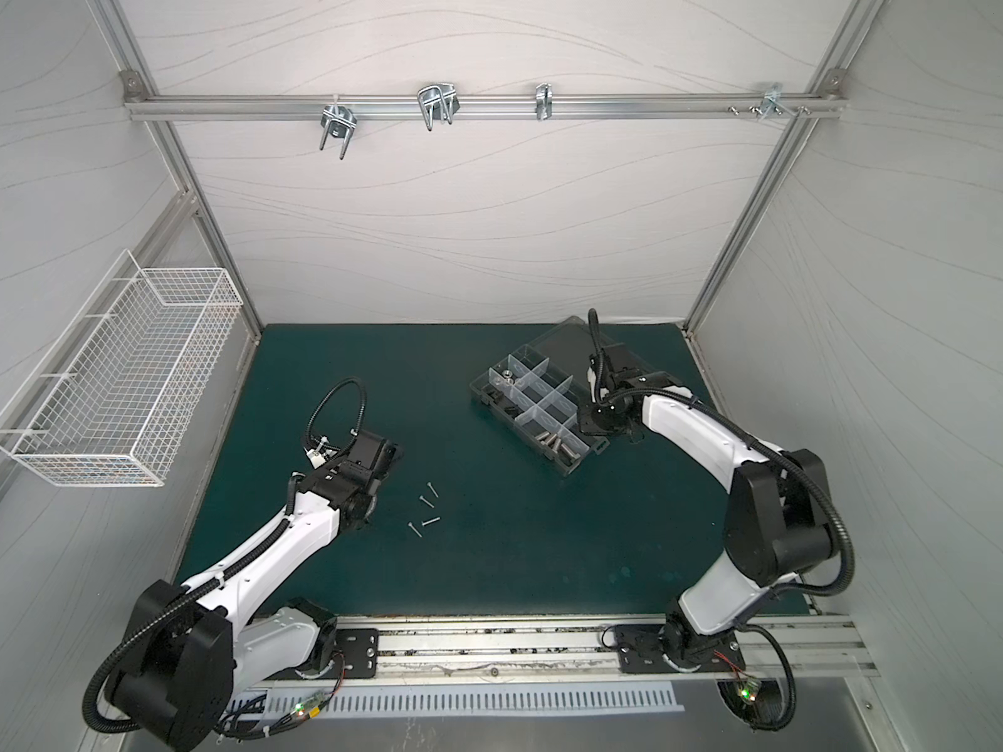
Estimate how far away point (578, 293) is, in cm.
121.2
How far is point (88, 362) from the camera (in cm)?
66.4
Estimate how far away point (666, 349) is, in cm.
121.0
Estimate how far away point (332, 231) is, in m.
1.054
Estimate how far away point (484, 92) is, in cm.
83.3
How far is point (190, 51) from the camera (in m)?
0.791
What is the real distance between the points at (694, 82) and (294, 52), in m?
0.705
